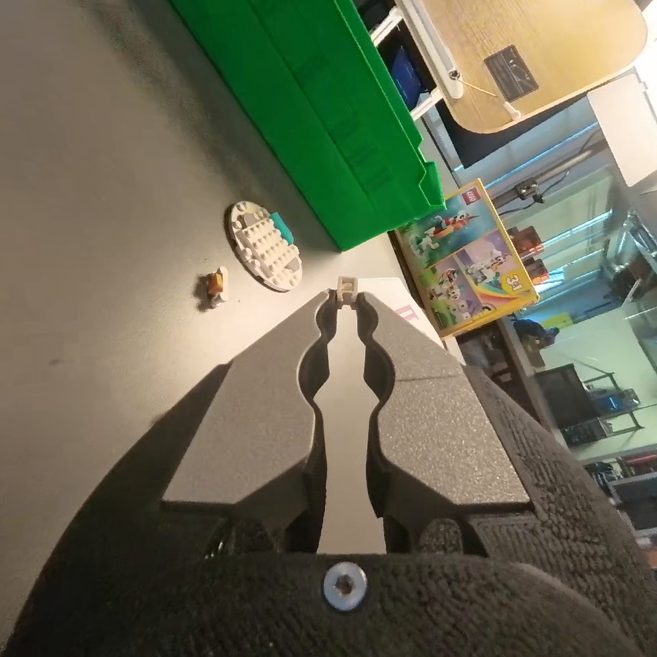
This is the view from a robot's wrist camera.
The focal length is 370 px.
How far from the camera would you say the white brick located at <345, 287> is? Roughly is fine. Reply in plain English. Answer: The z-distance from the camera to the white brick located at <345, 287> is 0.14 meters.
Let me know the depth of the spot at <206, 208>. Roughly is fine. Reply in plain English. Answer: The spot at <206, 208> appears at a camera distance of 0.21 meters.
What depth would a depth sensor at the camera report for the table located at <25, 219>? Roughly is fine. Reply in plain English. Answer: The table located at <25, 219> appears at a camera distance of 0.13 meters.
depth from camera for the spot at <1, 592>
Roughly is fine. Reply in plain English. Answer: Looking through the camera, the spot at <1, 592> is about 0.09 meters away.
